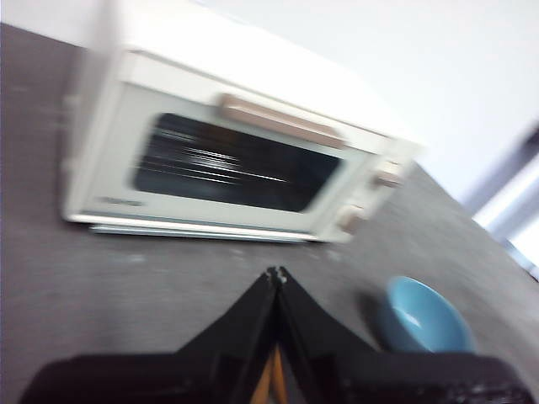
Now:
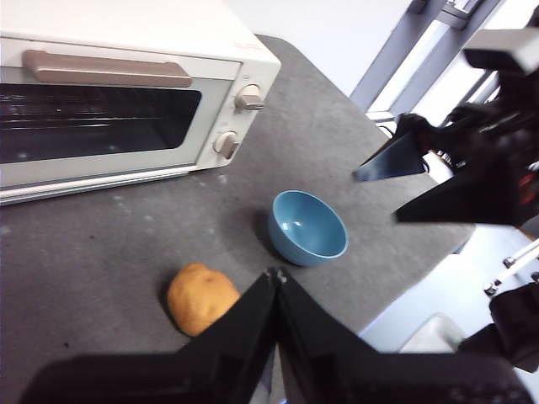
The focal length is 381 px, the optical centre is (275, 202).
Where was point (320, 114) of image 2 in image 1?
[433, 214]
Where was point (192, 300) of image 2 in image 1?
hidden
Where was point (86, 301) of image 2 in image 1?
hidden
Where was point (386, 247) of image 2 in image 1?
hidden
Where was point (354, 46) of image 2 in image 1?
[465, 159]
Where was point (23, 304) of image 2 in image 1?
[135, 334]
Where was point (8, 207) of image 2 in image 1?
[142, 237]
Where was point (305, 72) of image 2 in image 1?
[417, 173]
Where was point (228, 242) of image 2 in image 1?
hidden
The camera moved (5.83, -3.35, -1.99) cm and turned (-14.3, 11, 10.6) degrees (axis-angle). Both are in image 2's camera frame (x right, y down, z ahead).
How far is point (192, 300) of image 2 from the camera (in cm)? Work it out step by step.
In image 1: hidden, so can't triangulate
Depth by eye ≈ 37.8 cm
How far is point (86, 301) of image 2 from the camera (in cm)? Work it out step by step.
In image 1: hidden, so can't triangulate
Depth by eye ≈ 36.8 cm
